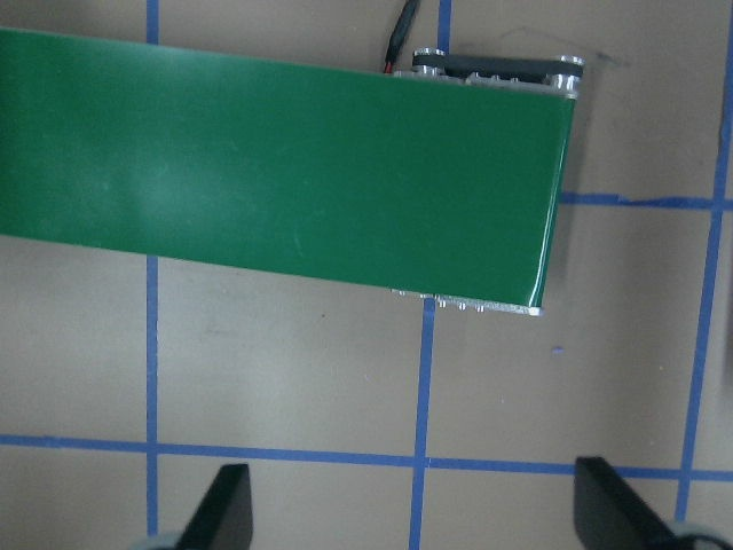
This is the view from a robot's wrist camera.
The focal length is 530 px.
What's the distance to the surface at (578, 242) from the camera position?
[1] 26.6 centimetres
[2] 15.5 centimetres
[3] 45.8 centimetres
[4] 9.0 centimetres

3

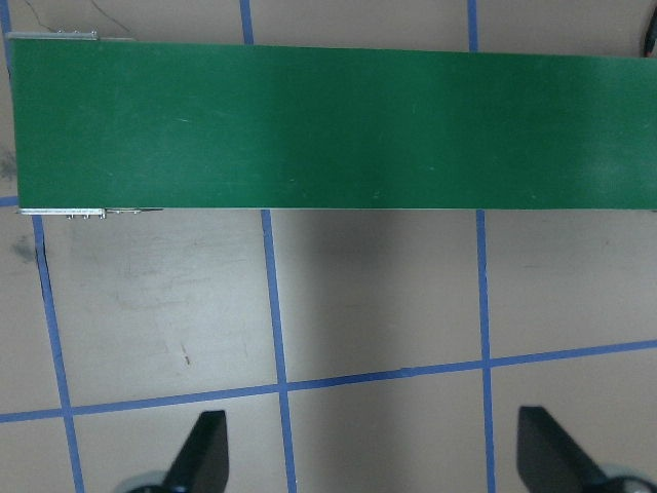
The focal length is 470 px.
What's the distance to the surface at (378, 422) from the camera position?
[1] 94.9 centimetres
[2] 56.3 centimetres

2

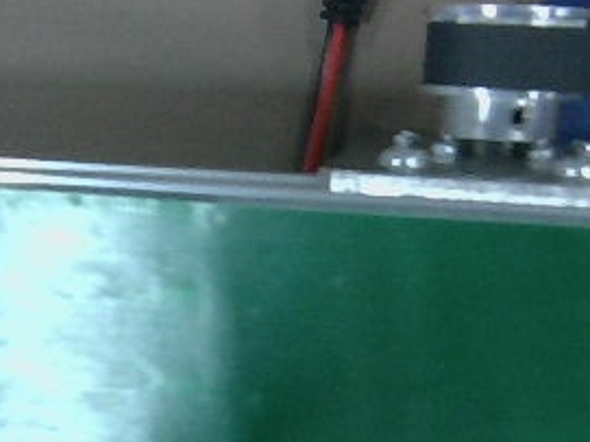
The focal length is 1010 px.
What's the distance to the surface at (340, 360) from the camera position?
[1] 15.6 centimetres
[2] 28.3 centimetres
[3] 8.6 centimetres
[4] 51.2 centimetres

1

